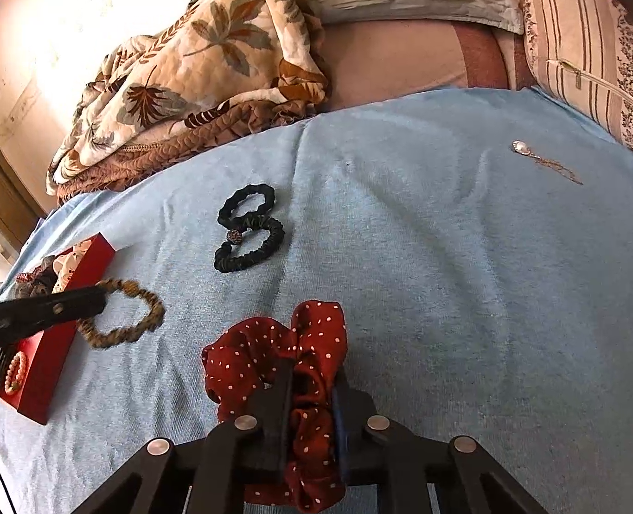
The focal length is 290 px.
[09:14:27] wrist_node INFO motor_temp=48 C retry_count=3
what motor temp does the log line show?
48 C

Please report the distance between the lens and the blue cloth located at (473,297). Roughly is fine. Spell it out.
Fourteen centimetres

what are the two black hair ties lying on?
the blue sheet

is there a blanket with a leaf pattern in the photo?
yes, there is

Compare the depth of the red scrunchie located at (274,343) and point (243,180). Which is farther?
Point (243,180)

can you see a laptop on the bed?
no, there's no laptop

